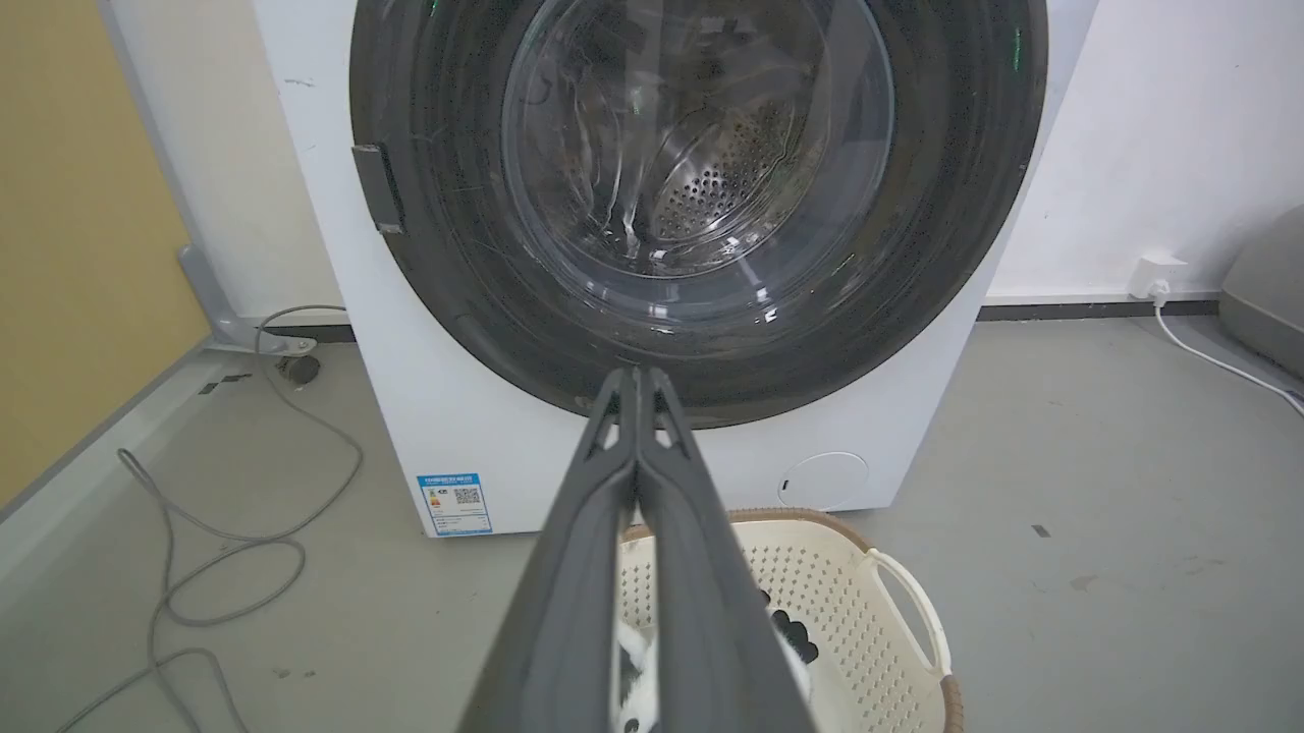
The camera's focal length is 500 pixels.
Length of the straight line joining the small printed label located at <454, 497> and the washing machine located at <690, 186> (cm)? Approximately 44.1 centimeters.
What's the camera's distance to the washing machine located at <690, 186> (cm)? Approximately 45.5 centimeters.
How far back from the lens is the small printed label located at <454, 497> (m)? Approximately 0.592 meters.
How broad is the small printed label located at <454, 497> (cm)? Approximately 7.1 centimeters.
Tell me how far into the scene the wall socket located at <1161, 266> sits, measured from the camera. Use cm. Approximately 108.4 centimeters.
